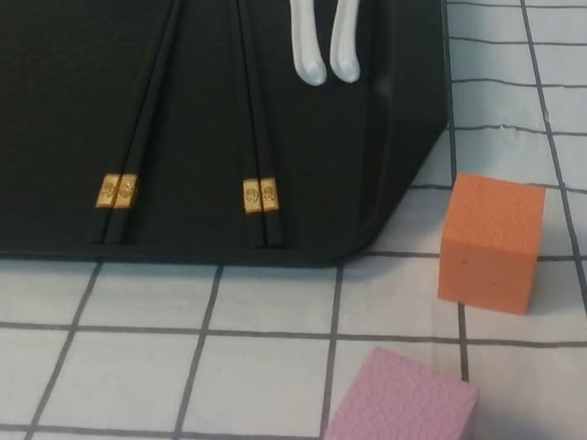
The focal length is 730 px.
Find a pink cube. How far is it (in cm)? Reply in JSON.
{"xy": [402, 396], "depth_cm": 20.8}
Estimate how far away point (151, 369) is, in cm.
25.0
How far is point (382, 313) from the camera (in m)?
0.264
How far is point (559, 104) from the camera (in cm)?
34.9
